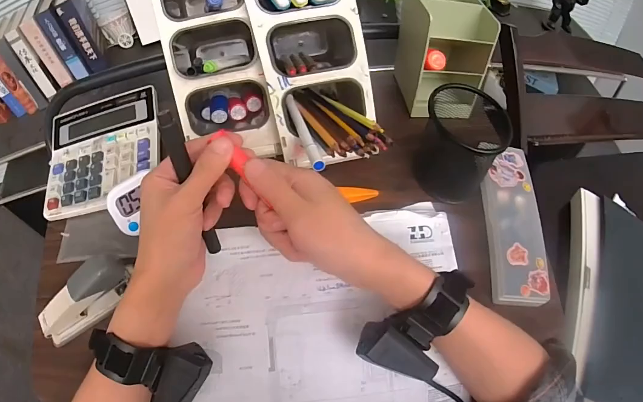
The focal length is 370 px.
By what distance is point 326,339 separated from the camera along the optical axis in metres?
0.30

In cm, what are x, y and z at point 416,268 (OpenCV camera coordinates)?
(7.0, 4.6, 26.0)

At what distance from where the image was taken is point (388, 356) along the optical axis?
0.26 metres

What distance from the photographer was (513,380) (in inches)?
9.57

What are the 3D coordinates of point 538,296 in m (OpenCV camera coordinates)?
(0.222, 0.082, 0.317)

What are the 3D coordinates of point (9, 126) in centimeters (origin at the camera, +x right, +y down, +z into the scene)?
(-84.6, -25.0, 76.0)

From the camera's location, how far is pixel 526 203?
385mm

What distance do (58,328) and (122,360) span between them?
0.12 m

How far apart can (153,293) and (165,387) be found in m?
0.08

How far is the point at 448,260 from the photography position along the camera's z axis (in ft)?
1.14

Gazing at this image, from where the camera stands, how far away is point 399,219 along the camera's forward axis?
1.194 ft

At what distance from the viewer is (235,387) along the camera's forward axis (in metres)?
0.28

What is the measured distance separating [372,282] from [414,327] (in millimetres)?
55

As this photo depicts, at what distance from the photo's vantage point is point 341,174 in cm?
39.9

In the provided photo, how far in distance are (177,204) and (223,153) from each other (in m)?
0.05

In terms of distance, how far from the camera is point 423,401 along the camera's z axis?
286mm
